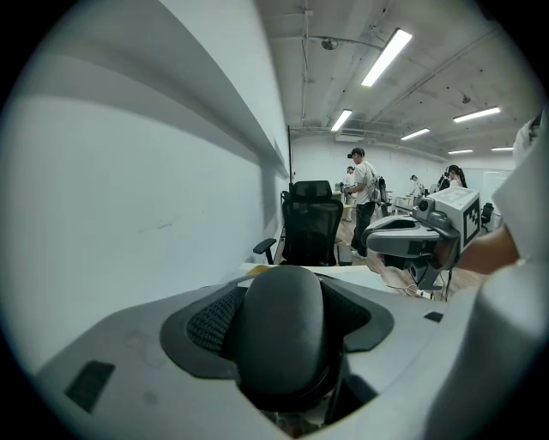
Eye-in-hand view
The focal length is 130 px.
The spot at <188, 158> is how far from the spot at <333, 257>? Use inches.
44.3
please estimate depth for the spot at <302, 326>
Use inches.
2.8
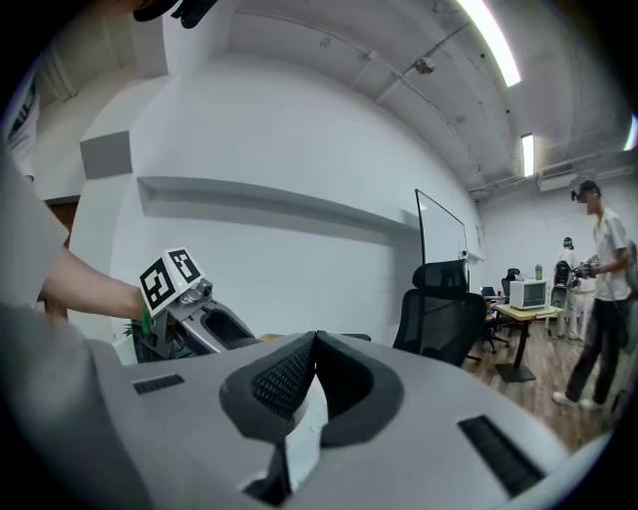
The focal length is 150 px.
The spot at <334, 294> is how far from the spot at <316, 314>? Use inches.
6.6
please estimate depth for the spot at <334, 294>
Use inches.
36.5
